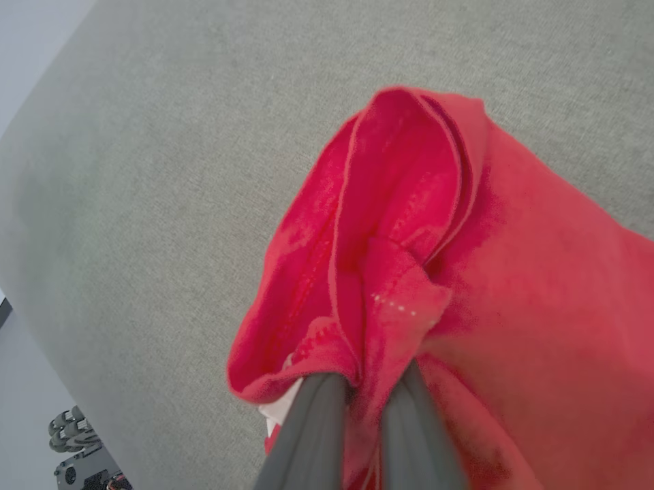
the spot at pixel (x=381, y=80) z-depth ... 21.1 cm.
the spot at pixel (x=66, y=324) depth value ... 28.4 cm.
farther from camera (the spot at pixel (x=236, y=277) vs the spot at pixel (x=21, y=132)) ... The spot at pixel (x=21, y=132).
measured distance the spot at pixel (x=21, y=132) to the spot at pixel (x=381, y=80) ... 47.6 cm.
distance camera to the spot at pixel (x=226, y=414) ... 19.0 cm.
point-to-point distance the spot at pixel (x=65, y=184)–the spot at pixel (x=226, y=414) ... 29.5 cm.
